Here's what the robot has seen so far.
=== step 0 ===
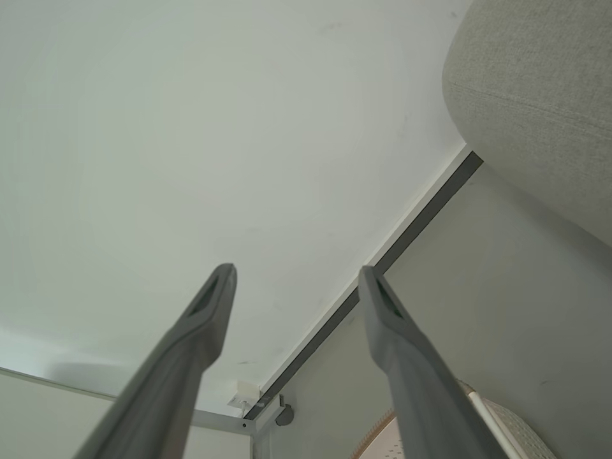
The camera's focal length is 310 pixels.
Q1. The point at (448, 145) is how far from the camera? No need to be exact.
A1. 670 mm

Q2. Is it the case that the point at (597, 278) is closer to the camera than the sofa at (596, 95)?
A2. no

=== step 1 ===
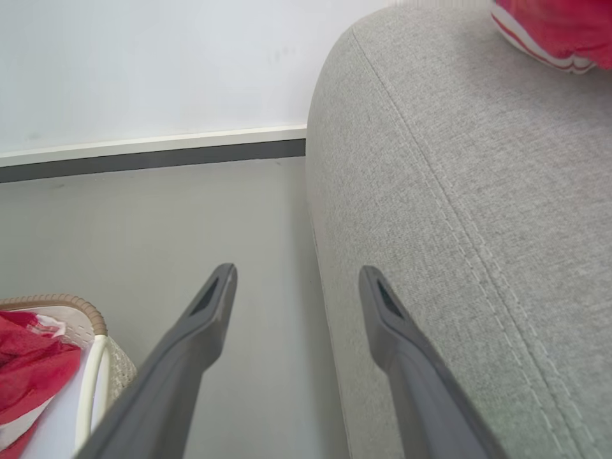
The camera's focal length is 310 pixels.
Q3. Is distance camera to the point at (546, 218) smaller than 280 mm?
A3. yes

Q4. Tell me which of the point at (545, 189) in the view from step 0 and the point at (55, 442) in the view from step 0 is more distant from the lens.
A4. the point at (55, 442) in the view from step 0

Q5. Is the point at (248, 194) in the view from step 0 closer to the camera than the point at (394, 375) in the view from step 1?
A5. no

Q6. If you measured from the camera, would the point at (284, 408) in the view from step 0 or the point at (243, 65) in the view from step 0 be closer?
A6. the point at (243, 65) in the view from step 0

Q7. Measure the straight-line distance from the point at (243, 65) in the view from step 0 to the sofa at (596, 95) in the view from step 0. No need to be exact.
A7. 512 mm

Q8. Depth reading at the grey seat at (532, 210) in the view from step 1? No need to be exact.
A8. 123 mm

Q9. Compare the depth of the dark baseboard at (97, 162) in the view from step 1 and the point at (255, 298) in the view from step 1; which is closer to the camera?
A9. the point at (255, 298) in the view from step 1

